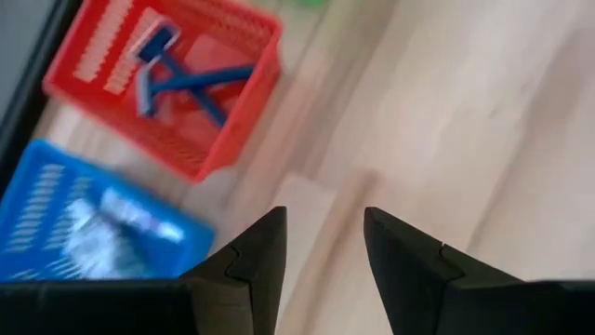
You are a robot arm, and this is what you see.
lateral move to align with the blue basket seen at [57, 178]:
20.5 cm to the left
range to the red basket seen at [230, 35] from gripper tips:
18.4 cm
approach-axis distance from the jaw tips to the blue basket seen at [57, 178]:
12.4 cm
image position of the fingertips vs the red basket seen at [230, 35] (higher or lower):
lower
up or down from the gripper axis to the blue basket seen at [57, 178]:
down
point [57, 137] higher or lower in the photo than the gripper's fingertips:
higher
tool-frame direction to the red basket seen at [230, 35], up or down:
up
